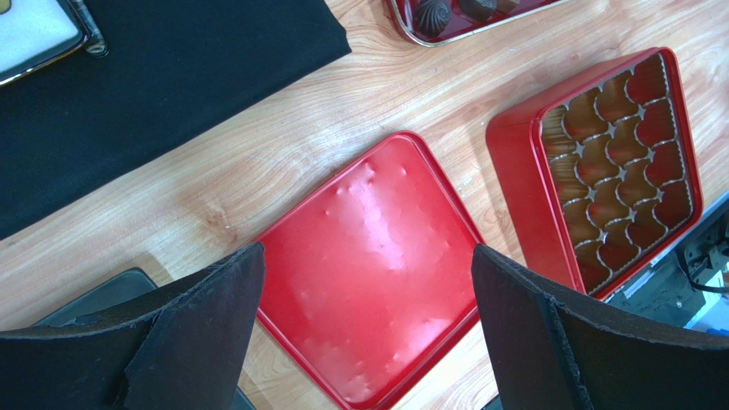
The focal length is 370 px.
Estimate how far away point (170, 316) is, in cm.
7.8
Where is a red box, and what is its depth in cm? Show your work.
Position in the image: (590, 143)
Edge pixels: (573, 76), (638, 271)
Size in pixels = √((638 - 573)² + (271 - 76)²) = 206 px
Actual size ≈ 19.3 cm
Distance = focal length × actual size / size in pixels = 370 × 19.3 / 206 = 34.7 cm
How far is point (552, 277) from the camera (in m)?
0.342
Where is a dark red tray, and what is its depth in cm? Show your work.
Position in the image: (368, 312)
Edge pixels: (287, 351), (464, 209)
Size in pixels = √((464 - 287)² + (351 - 209)²) = 227 px
Actual size ≈ 19.1 cm
Distance = focal length × actual size / size in pixels = 370 × 19.1 / 227 = 31.1 cm
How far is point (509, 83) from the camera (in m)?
0.341
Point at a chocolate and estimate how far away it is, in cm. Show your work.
Position in the image: (436, 23)
Edge pixels: (415, 19), (450, 19)
Size in pixels = 450 - 415 = 35 px
Actual size ≈ 2.7 cm
Distance = focal length × actual size / size in pixels = 370 × 2.7 / 35 = 28.5 cm
